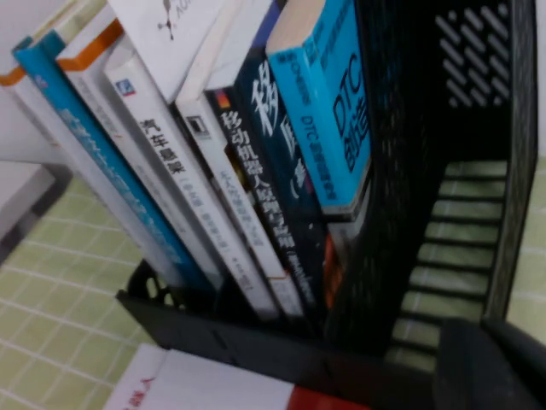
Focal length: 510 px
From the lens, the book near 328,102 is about 28 cm away.
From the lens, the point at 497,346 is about 10 cm away.
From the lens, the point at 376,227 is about 35 cm away.
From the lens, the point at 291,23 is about 27 cm away.
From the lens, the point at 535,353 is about 9 cm away.
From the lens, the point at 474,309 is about 37 cm away.
